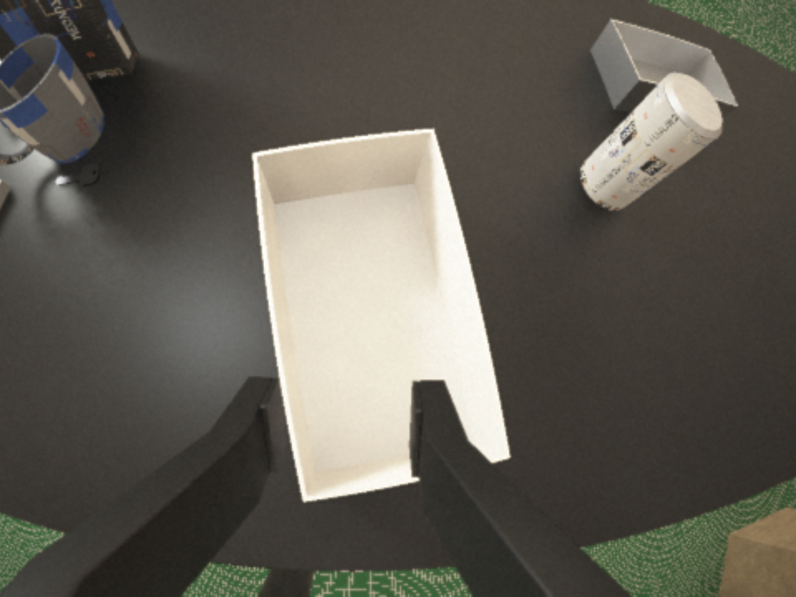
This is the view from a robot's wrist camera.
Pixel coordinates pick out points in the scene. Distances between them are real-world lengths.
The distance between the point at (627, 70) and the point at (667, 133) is 0.157 meters.
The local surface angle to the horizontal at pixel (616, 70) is 90 degrees.
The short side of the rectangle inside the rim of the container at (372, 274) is 0.106 meters.
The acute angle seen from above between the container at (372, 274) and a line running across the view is 79 degrees.
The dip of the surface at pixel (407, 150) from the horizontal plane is 90 degrees.
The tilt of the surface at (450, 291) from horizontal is 90 degrees.
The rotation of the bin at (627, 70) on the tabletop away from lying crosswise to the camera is 5 degrees.
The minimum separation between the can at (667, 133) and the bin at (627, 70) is 0.071 meters.
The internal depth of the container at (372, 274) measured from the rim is 0.071 meters.
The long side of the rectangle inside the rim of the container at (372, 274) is 0.193 meters.
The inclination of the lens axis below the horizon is 76 degrees.
